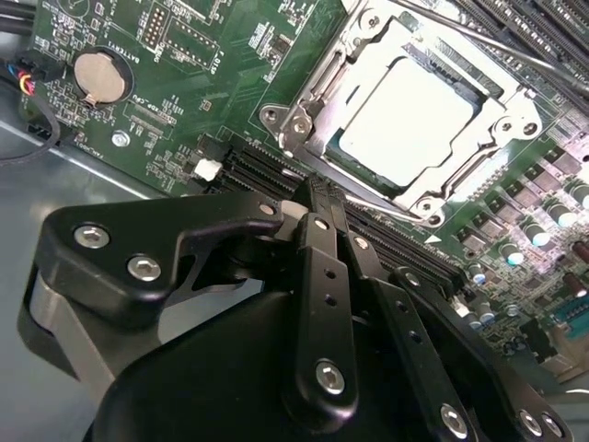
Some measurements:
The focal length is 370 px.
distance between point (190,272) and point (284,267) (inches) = 1.2
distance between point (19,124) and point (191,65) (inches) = 3.3
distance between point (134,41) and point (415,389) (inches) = 6.0
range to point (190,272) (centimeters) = 9.2
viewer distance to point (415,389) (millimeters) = 69
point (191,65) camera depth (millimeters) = 146
